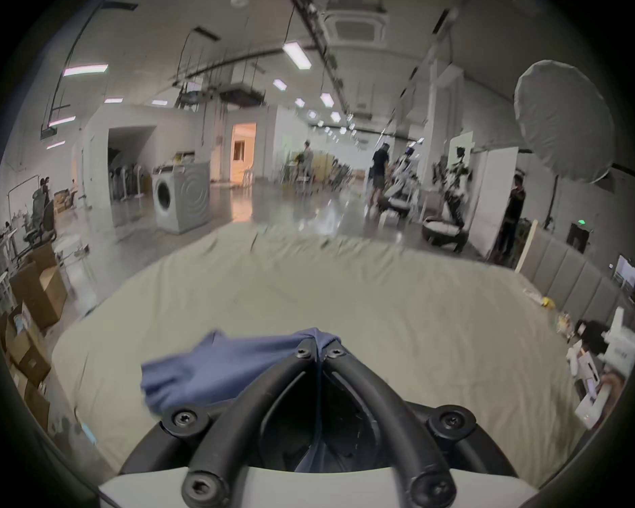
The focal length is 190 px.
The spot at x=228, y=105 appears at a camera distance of 545.0 centimeters.
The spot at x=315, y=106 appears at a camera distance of 606.9 centimeters.
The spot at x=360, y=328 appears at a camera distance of 44.9 centimeters.
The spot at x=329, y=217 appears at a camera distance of 341.6 centimeters.
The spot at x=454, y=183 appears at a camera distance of 214.1 centimeters.
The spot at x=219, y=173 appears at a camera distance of 637.8 centimeters.
